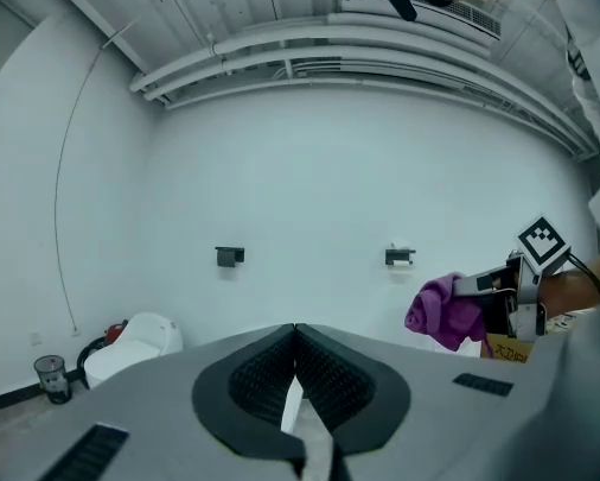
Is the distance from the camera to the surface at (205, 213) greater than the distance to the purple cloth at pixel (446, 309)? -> yes
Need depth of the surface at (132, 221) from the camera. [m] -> 1.320 m
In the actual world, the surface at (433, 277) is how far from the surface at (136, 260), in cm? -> 248.2 cm
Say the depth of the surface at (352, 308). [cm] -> 115.5 cm
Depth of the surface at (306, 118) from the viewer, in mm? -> 1301 mm
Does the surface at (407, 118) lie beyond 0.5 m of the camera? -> yes
